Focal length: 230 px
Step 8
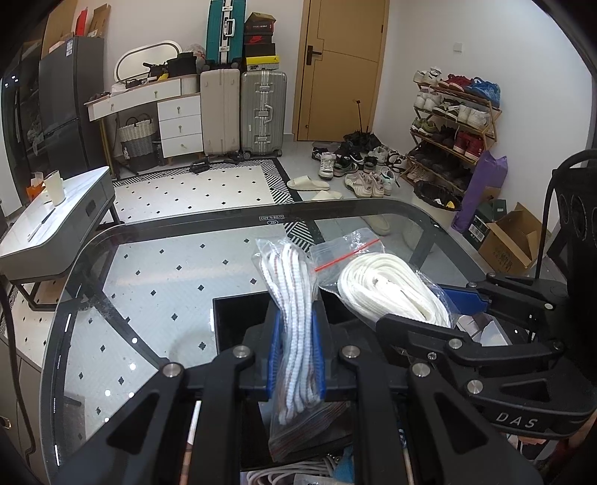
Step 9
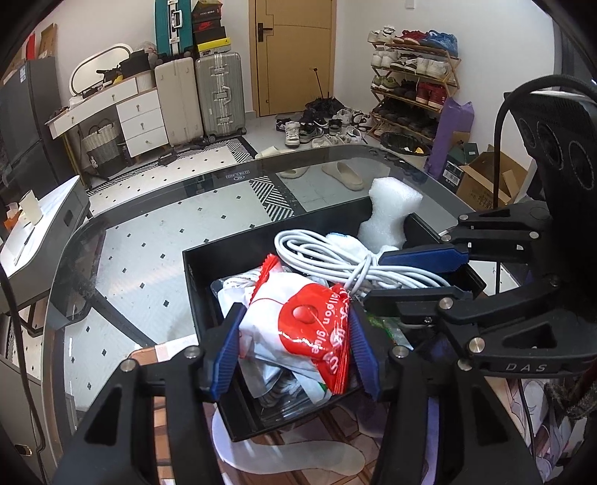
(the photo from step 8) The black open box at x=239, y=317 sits 0.16 m from the camera.
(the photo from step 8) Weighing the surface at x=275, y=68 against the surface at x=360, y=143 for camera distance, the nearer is the surface at x=275, y=68.
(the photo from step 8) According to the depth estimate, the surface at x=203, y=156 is 1.64 m from the camera.
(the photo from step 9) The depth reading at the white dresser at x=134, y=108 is 1.12 m.
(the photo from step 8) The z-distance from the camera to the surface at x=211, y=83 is 1.23 m.
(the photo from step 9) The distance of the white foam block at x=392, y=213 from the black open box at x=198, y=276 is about 0.15 m.
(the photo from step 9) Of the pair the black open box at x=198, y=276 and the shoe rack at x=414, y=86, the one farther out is the shoe rack.
